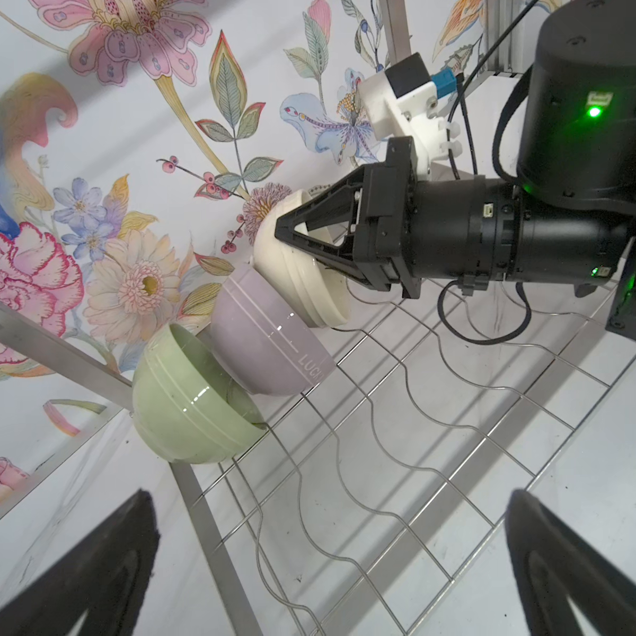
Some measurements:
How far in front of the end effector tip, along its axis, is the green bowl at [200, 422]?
The axial distance from the jaws to the green bowl at [200, 422] is 12.3 centimetres.
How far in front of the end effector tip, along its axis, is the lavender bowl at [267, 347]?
The axial distance from the jaws to the lavender bowl at [267, 347] is 15.4 centimetres.
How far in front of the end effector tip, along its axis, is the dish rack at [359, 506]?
The axial distance from the jaws to the dish rack at [359, 506] is 12.6 centimetres.
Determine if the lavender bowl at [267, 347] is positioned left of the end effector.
yes
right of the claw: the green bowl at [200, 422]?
no
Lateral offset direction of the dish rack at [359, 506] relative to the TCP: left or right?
Compared with the jaws, the dish rack at [359, 506] is off to the right.
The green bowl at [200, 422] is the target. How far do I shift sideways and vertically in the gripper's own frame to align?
Aligning the claw with the green bowl at [200, 422] in gripper coordinates takes 8.6 centimetres left and 8.4 centimetres down.
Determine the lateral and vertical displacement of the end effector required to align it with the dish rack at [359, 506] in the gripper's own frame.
The in-plane displacement from the gripper axis to the dish rack at [359, 506] amounts to 2.4 centimetres right and 17.1 centimetres down.
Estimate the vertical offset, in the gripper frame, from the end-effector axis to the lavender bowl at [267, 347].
The TCP, moving up or down in gripper coordinates to center on the lavender bowl at [267, 347], needs to go 4.9 centimetres down.
